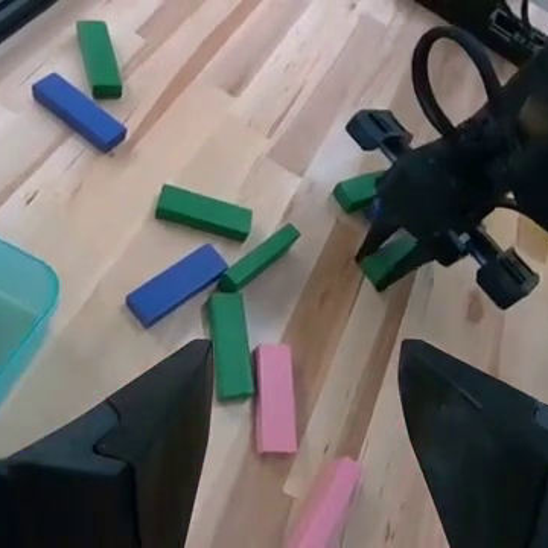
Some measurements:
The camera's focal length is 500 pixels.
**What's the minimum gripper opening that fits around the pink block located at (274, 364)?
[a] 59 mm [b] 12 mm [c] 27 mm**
[c] 27 mm

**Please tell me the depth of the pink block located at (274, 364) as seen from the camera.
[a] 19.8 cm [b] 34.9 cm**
[b] 34.9 cm

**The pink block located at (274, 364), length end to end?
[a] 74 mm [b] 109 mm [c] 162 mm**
[a] 74 mm

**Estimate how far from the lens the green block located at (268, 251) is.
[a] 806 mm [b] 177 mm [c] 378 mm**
[c] 378 mm

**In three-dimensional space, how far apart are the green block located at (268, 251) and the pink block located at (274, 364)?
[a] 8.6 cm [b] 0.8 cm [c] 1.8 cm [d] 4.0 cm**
[a] 8.6 cm

